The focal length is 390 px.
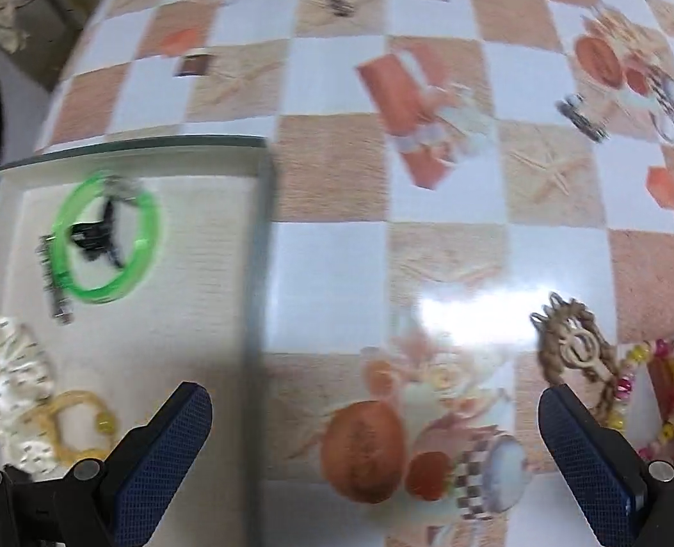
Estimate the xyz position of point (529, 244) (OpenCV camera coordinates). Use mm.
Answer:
(100, -15, 189)

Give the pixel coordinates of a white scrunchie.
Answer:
[12, 386]

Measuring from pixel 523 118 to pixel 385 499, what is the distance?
22.5 centimetres

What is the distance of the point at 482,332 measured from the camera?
0.183 meters

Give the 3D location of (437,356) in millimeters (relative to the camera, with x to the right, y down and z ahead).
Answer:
(48, 40, 182)

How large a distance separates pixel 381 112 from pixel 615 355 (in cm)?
19.0

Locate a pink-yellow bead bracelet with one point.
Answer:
(662, 399)

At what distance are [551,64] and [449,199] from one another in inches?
5.27

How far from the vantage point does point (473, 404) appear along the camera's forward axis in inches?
6.92

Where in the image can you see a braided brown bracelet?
(574, 340)

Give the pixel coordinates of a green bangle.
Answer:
[110,239]

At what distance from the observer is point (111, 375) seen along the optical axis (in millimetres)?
188

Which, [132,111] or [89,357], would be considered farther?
[132,111]

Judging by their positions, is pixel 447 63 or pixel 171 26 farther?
pixel 171 26

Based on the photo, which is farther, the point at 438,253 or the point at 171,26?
the point at 171,26

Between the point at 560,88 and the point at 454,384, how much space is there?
19.7cm

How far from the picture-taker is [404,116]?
21.0cm

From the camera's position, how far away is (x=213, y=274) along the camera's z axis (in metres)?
0.196

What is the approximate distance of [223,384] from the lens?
0.184 metres

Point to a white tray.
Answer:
(215, 283)

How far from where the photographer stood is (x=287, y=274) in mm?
197

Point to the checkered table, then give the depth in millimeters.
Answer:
(434, 233), 195 millimeters

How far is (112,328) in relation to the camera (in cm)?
19.4
